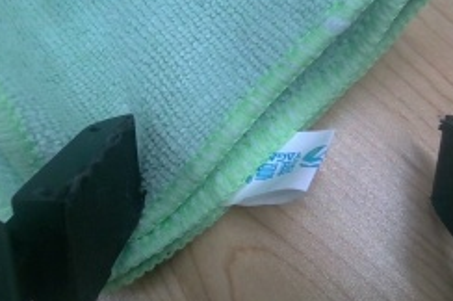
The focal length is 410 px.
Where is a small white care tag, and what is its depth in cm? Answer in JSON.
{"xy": [277, 183], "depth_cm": 8.7}
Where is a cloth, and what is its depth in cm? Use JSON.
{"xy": [199, 10], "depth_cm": 9.7}
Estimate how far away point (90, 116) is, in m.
0.096
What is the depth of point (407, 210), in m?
0.103
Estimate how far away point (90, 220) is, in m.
0.067
